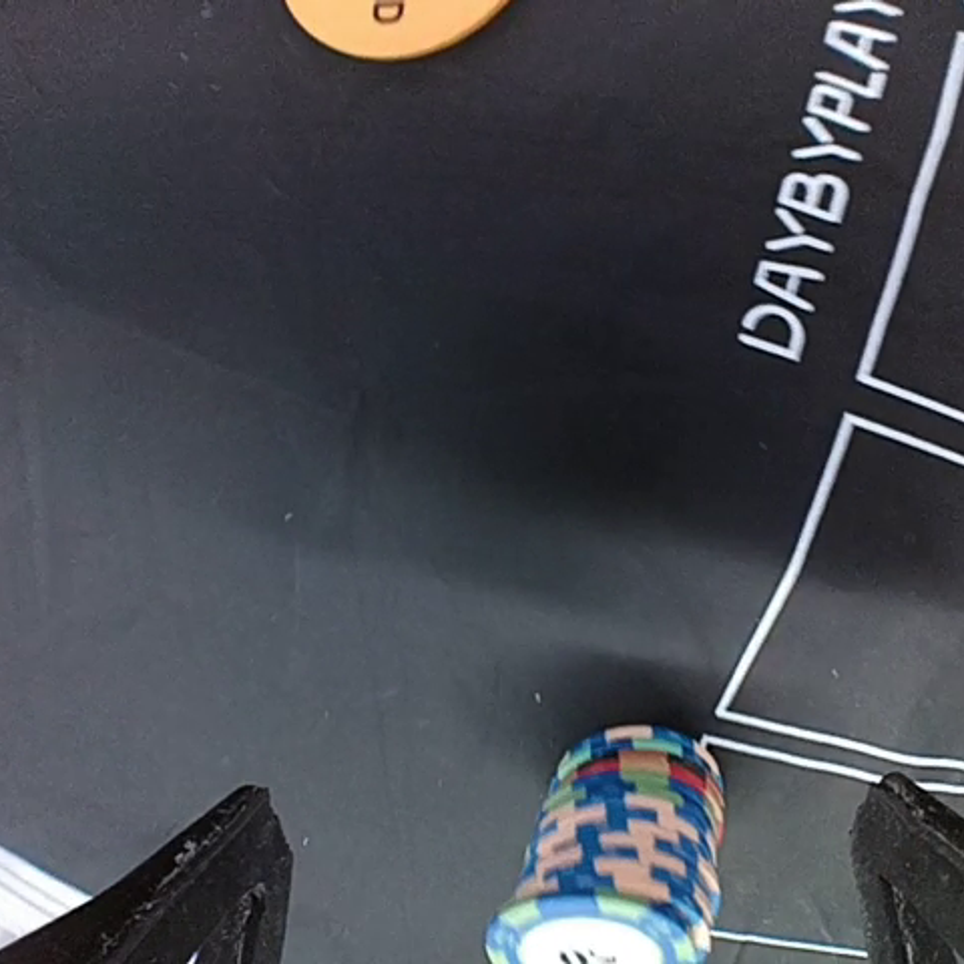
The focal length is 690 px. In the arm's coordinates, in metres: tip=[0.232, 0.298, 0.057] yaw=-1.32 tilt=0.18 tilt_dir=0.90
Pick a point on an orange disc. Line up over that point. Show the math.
Orange disc: pixel (364, 29)
Spot straight below the gripper: (593, 661)
Gap right in the image ~ -0.039 m
Gap up in the image ~ 0.127 m
Image right, in the arm's axes = (cos(yaw), sin(yaw)) = (cos(-1.32), sin(-1.32)) = (0.248, -0.969)
Image up, in the arm's axes = (-sin(yaw), cos(yaw)) = (0.969, 0.248)
Move = gap right * image right + gap up * image up = -0.039 * (0.248, -0.969) + 0.127 * (0.969, 0.248) = (0.113, 0.069) m
Target = tip + move = (0.232, 0.298) + (0.113, 0.069) = (0.345, 0.367) m
Distance to move = sqrt(0.113**2 + 0.069**2) = 0.132 m
Lined up before moving (within 0.02 m)? 0.132 >= 0.02, so no
